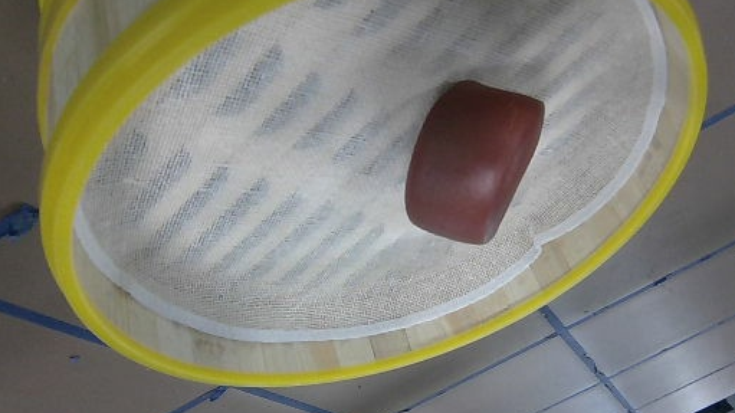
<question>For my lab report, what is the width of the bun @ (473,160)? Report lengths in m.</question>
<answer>0.042</answer>
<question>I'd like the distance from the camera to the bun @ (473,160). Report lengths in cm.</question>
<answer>24.2</answer>
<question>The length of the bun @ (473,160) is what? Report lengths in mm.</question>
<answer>63</answer>
